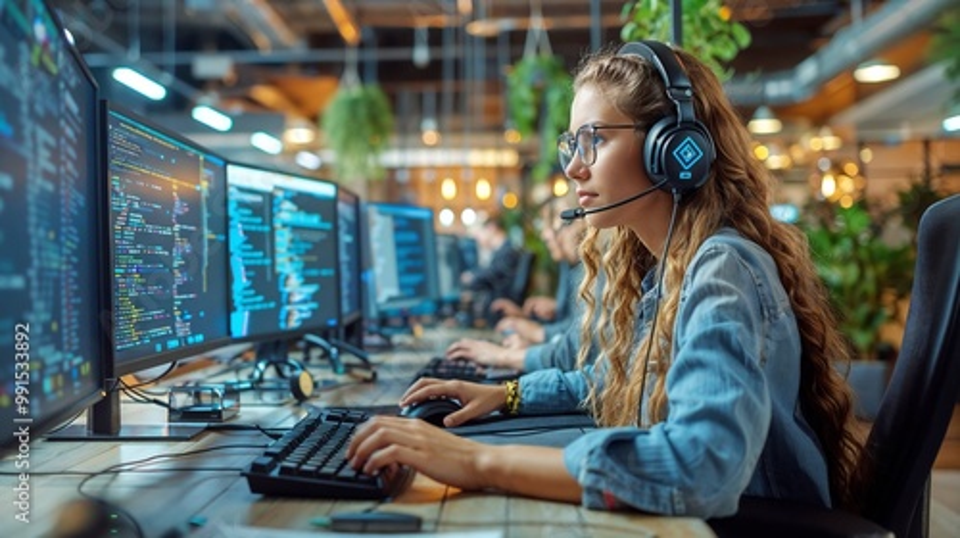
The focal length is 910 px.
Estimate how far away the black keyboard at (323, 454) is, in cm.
110.0
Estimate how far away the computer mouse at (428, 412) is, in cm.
161.1
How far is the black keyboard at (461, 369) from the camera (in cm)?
233.6
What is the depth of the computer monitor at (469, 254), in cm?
878.9
